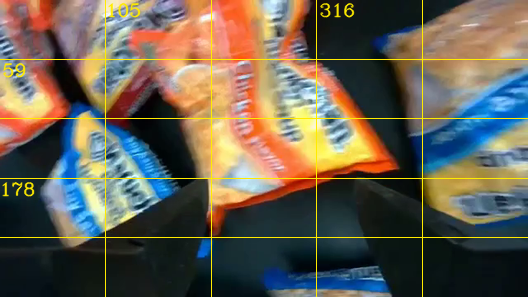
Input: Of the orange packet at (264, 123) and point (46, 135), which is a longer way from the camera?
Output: point (46, 135)
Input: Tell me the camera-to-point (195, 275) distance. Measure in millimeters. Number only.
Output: 218
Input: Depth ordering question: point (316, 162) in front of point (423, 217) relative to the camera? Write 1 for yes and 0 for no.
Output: 0
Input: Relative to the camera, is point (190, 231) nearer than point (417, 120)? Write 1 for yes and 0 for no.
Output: 1
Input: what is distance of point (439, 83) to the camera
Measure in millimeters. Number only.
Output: 131
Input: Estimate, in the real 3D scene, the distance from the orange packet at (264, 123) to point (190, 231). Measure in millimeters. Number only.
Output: 86
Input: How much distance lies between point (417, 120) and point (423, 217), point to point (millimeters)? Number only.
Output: 90
